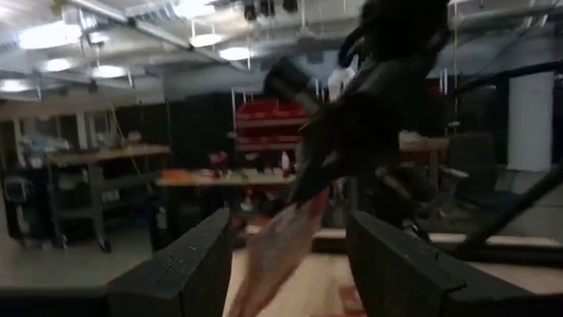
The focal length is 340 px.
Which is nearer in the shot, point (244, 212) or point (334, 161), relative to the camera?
point (334, 161)

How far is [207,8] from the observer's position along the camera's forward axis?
425.7cm

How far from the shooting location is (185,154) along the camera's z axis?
474.6cm

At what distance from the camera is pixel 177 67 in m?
5.33

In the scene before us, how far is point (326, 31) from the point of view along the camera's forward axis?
16.192 ft

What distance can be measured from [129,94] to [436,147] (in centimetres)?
453.5

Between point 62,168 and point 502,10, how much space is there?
559.3 centimetres

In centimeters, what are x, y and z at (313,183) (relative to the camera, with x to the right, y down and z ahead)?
(2.7, 2.2, 29.3)

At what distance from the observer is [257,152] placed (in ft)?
12.52

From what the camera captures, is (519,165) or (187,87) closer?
(519,165)

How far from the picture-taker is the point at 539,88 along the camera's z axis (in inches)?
172.71

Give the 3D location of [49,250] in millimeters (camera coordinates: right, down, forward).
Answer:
(-2726, 1077, 3722)

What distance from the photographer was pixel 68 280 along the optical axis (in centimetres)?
289.6

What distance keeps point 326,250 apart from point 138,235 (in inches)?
157.81

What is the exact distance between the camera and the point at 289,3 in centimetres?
457.5

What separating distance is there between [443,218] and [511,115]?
7.543ft

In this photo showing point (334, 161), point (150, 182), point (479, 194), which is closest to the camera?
point (334, 161)

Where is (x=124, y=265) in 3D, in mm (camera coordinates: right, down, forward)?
(-1573, 1075, 3225)

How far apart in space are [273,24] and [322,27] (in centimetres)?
71.9

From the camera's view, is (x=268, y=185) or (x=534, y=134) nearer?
(x=268, y=185)

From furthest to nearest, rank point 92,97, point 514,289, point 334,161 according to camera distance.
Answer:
point 92,97 > point 334,161 > point 514,289

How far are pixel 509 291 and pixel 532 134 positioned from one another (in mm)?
5405

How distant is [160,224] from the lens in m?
3.44
